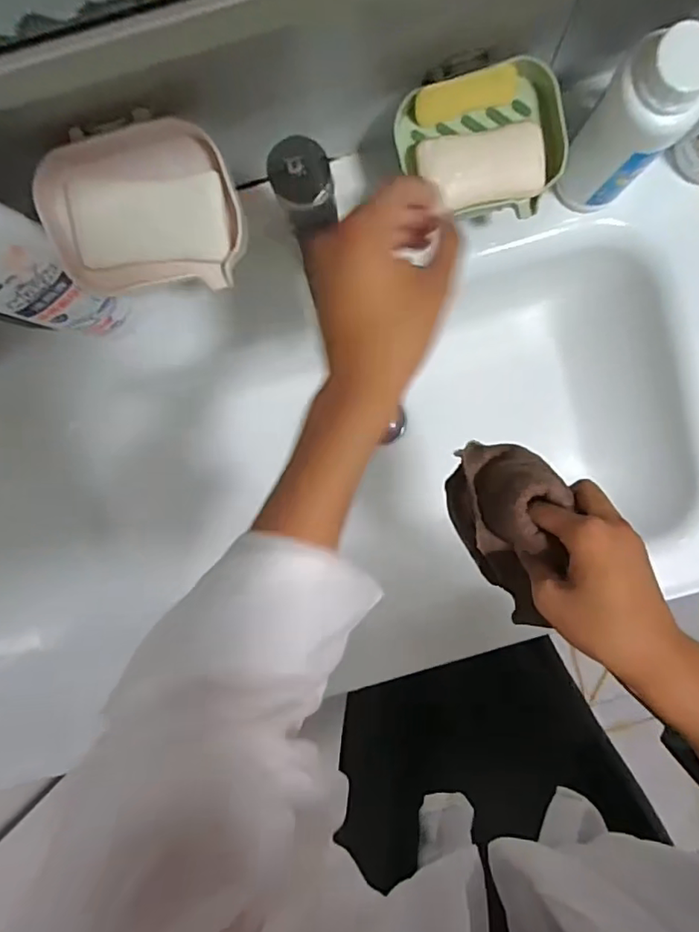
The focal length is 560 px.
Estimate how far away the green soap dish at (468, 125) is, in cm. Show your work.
Edge pixels: (393, 138), (569, 138)
Actual span: about 13.9 cm
Apparent span = 569 - 393 = 176 px
Depth = focal length * actual span / apparent span = 560 * 13.9 / 176 = 44.2 cm
